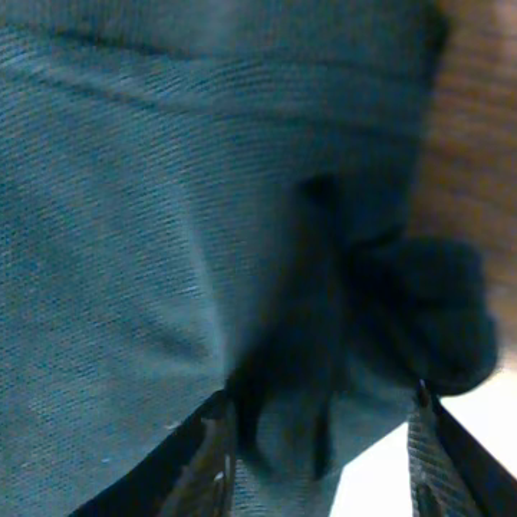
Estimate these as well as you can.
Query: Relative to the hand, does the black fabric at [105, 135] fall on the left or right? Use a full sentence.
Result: To bring the tool in line with the black fabric at [105, 135], nudge it left.
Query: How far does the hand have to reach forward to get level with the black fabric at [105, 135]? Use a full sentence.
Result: The approach-axis offset between the TCP and the black fabric at [105, 135] is 0.03 metres.
